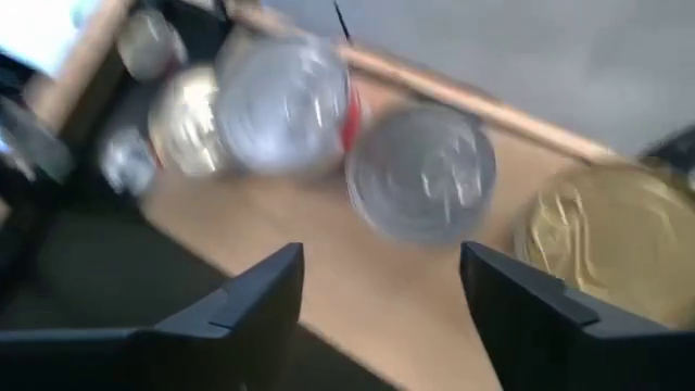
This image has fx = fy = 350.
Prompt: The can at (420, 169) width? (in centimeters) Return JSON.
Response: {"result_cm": 8.7}

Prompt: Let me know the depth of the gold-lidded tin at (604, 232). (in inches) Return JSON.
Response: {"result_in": 6.9}

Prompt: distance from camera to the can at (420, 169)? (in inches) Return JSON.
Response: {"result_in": 8.1}

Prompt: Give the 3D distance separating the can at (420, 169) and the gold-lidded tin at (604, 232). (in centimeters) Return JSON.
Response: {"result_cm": 9.8}

